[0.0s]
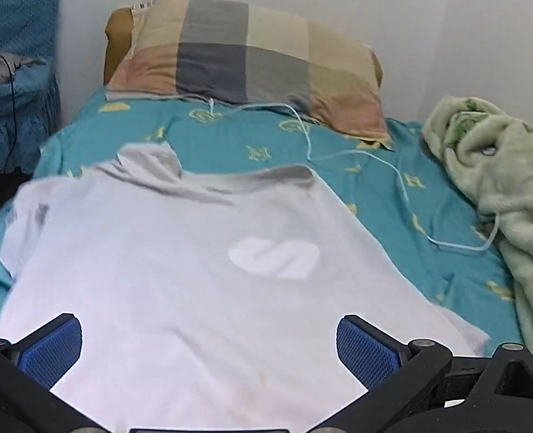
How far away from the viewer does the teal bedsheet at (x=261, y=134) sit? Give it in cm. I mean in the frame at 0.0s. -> 80.7 cm.
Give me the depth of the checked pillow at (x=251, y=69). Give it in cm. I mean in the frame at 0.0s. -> 99.0 cm.
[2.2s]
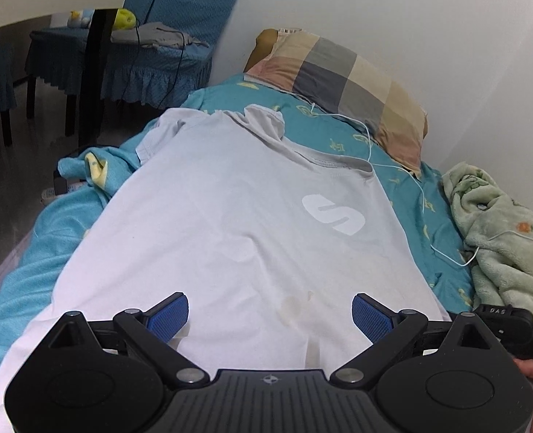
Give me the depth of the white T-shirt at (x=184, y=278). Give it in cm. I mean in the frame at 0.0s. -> 37.0 cm.
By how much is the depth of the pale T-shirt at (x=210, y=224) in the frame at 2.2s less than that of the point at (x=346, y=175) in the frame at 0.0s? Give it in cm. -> 47.7 cm.
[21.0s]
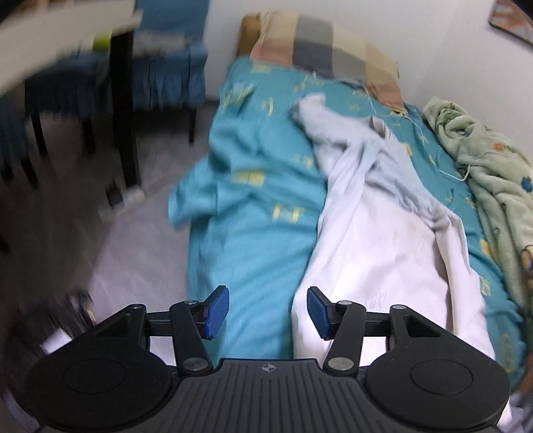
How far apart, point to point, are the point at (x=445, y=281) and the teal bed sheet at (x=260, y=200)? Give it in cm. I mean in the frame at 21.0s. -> 27.0 cm.
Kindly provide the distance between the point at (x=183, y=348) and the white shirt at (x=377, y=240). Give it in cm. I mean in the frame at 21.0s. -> 27.2 cm.
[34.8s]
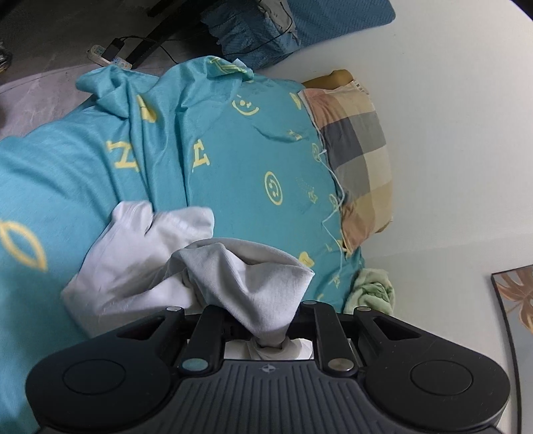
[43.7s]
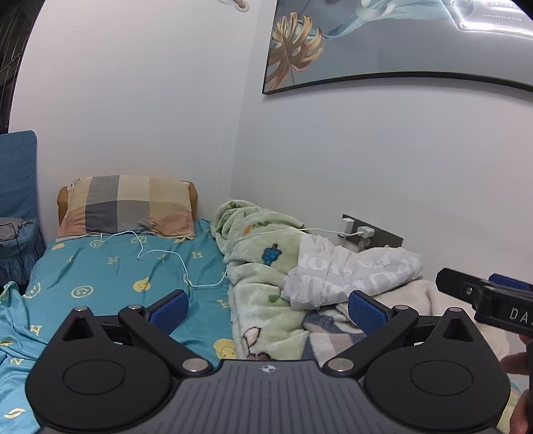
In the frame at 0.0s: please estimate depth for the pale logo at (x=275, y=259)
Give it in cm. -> 44.0 cm.
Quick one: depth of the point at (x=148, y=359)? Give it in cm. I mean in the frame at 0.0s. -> 28.3 cm.
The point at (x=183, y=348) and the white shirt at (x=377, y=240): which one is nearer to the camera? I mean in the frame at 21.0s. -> The point at (x=183, y=348).
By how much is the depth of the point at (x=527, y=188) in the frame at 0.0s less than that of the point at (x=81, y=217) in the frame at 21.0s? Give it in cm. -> 9.4 cm.
